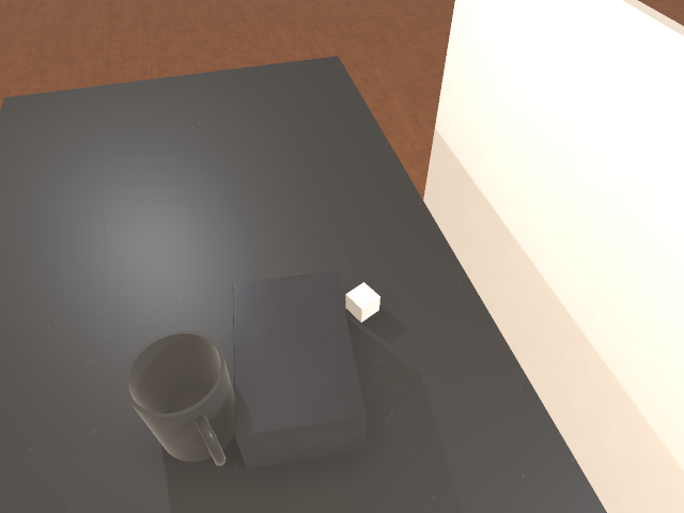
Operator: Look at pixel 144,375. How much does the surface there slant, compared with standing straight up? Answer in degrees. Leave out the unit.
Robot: 1
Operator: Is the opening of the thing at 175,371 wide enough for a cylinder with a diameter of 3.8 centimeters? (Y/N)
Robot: Y
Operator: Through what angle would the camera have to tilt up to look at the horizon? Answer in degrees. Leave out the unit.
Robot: 47
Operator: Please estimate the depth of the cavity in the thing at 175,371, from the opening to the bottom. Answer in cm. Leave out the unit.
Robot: 10.0
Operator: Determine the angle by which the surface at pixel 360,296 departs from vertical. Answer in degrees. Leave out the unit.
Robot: 89
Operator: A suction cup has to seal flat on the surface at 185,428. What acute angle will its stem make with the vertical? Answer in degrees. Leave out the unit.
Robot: 89
